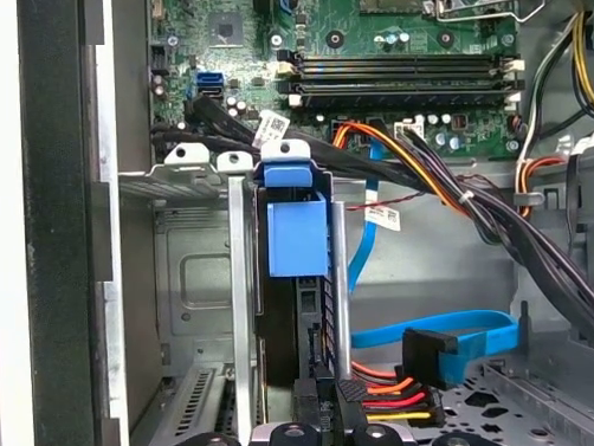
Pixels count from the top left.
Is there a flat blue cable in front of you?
Yes, there is a flat blue cable.

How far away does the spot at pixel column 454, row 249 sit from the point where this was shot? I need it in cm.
33.5 cm.

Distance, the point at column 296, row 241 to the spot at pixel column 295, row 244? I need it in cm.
Just about 0.1 cm.

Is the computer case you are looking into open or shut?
The computer case is open.

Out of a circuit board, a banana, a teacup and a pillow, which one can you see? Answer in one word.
Board

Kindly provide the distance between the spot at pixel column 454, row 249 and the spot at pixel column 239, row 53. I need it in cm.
Around 20.0 cm, point to point.

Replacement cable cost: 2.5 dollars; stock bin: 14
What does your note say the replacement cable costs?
The replacement cable costs 2.5 dollars.

